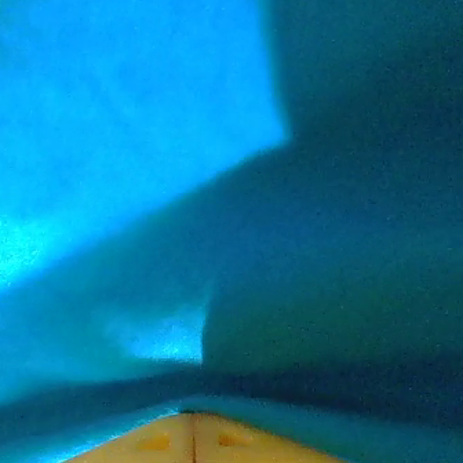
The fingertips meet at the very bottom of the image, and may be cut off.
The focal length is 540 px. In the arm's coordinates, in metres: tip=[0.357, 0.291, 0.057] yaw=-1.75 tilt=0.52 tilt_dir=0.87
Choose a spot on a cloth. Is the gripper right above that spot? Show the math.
Cloth: pixel (273, 168)
Where the gripper would land: (219, 411)
Error right in the picture ~ 0.010 m
Error up in the picture ~ 0.047 m
Picture right, in the arm's axes = (cos(yaw), sin(yaw)) = (cos(-1.75), sin(-1.75)) = (-0.178, -0.984)
Picture up, in the arm's axes = (-sin(yaw), cos(yaw)) = (0.984, -0.178)
Move = error right * picture right + error up * picture up = 0.010 * (-0.178, -0.984) + 0.047 * (0.984, -0.178) = (0.044, -0.018) m
New position = tip + move = (0.357, 0.291) + (0.044, -0.018) = (0.401, 0.273) m
Distance to move = sqrt(0.044**2 + (-0.018)**2) = 0.048 m
Lined up (within 0.02 m)? 0.048 >= 0.02, so no
